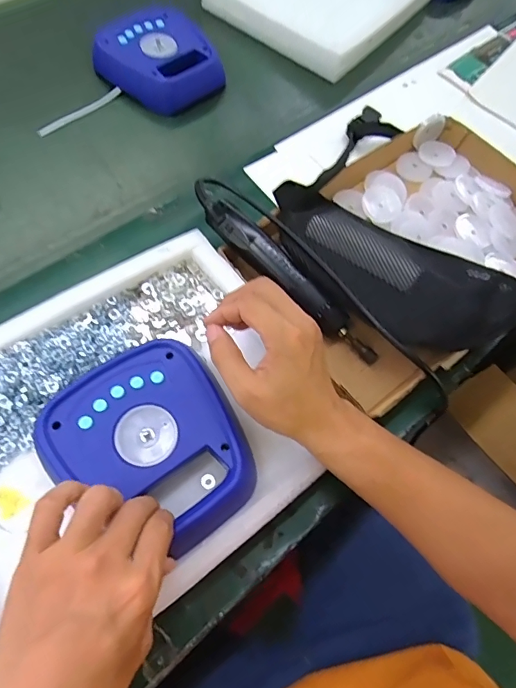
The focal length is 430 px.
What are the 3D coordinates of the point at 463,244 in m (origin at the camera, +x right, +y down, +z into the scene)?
(0.256, -0.124, 0.540)

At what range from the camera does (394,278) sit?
49.0cm

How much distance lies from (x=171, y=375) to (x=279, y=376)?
0.111m

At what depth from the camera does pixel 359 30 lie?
80.5 centimetres

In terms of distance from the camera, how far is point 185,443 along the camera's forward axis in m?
0.376

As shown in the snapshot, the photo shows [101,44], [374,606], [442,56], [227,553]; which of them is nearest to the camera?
[227,553]

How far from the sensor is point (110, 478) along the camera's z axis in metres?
0.357

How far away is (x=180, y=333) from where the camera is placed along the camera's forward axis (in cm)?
45.9

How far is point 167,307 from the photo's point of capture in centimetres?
46.5

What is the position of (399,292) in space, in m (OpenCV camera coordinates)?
(0.160, -0.058, 0.487)

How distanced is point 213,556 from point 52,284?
338 millimetres

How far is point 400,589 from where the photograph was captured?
1.701 ft

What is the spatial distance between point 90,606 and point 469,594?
1.046 feet

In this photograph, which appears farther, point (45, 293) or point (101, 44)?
point (101, 44)

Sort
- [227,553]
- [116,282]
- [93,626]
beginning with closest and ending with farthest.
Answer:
1. [93,626]
2. [227,553]
3. [116,282]

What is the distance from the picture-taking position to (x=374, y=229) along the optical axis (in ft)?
1.723

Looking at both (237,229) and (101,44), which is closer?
(237,229)

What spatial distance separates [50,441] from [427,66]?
31.00 inches

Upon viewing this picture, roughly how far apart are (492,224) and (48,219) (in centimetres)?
55.9

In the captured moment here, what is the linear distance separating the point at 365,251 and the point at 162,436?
30.8 centimetres

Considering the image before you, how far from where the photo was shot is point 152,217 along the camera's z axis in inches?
21.42

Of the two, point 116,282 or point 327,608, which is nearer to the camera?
point 116,282

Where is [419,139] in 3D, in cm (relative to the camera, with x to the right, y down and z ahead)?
(23.2, -29.3, 62.0)
